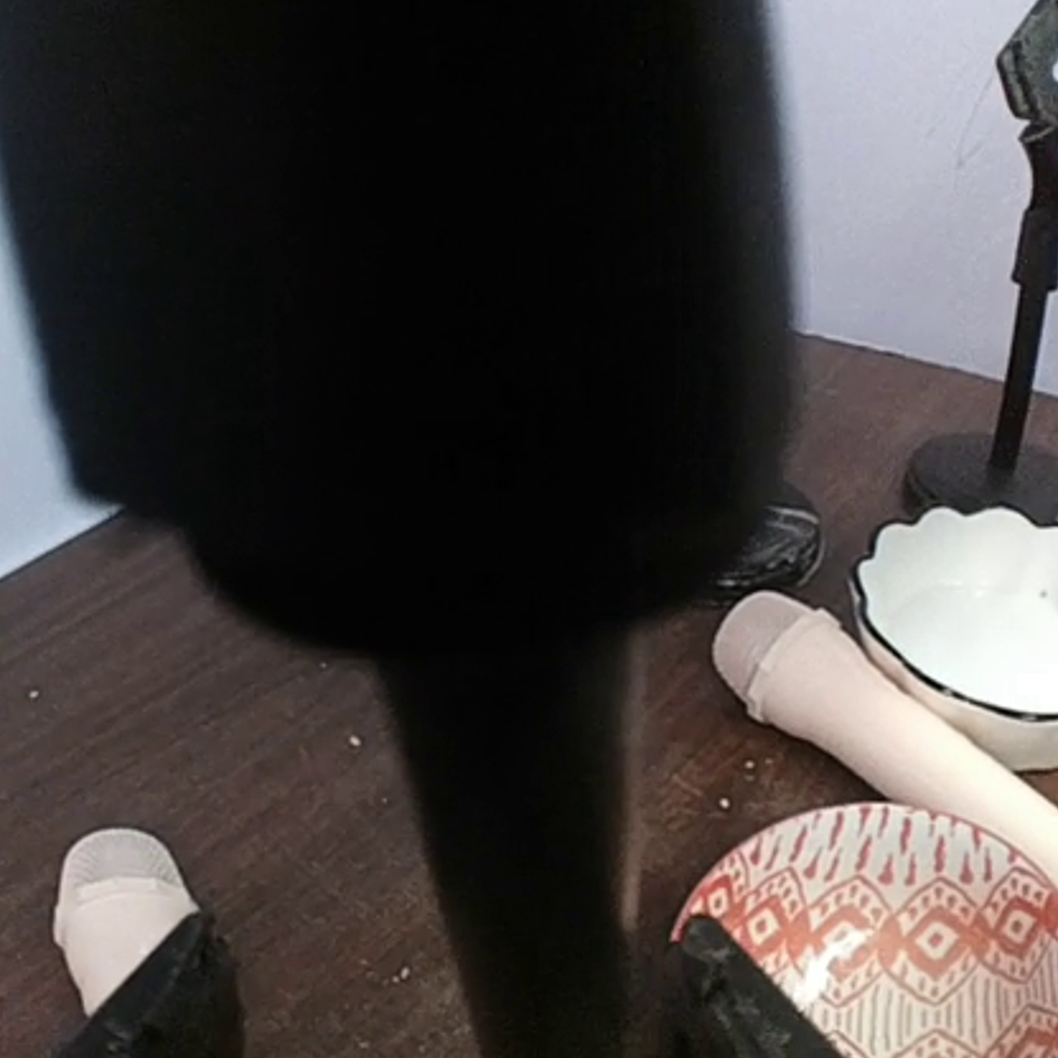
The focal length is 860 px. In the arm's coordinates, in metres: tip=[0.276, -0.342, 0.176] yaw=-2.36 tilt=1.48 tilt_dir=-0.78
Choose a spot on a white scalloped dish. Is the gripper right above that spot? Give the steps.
White scalloped dish: pixel (1023, 632)
Where the gripper would land: below the picture
Gap right in the picture ≈ 0.241 m
Gap up in the picture ≈ 0.200 m
Picture right, in the arm's axes = (cos(yaw), sin(yaw)) = (cos(-2.36), sin(-2.36)) = (-0.710, -0.704)
Picture up, in the arm's axes = (-sin(yaw), cos(yaw)) = (0.704, -0.710)
Move = gap right * picture right + gap up * picture up = 0.241 * (-0.710, -0.704) + 0.200 * (0.704, -0.710) = (-0.030, -0.312) m
New position = tip + move = (0.276, -0.342) + (-0.030, -0.312) = (0.246, -0.654) m
Length of the move = sqrt((-0.030)^2 + (-0.312)^2) = 0.313 m
Lined up (within 0.02 m)? 0.313 >= 0.02, so no
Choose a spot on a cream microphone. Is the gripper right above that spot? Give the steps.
Cream microphone: pixel (787, 657)
Where the gripper would land: below the picture
Gap right in the picture ≈ 0.110 m
Gap up in the picture ≈ 0.176 m
Picture right, in the arm's axes = (cos(yaw), sin(yaw)) = (cos(-2.36), sin(-2.36)) = (-0.710, -0.704)
Picture up, in the arm's axes = (-sin(yaw), cos(yaw)) = (0.704, -0.710)
Move = gap right * picture right + gap up * picture up = 0.110 * (-0.710, -0.704) + 0.176 * (0.704, -0.710) = (0.046, -0.202) m
New position = tip + move = (0.276, -0.342) + (0.046, -0.202) = (0.322, -0.544) m
Length of the move = sqrt(0.046^2 + (-0.202)^2) = 0.207 m
Lined up (within 0.02 m)? 0.207 >= 0.02, so no
